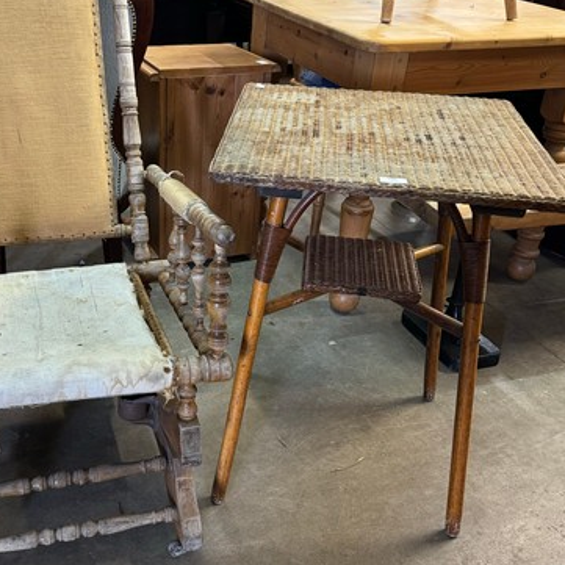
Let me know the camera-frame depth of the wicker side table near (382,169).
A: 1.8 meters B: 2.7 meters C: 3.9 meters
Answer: A
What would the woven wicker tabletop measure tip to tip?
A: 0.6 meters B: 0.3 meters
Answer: A
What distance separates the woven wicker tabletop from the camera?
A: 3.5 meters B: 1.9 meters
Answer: B
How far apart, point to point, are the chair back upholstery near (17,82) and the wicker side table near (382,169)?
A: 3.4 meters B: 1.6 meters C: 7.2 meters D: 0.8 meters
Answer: D
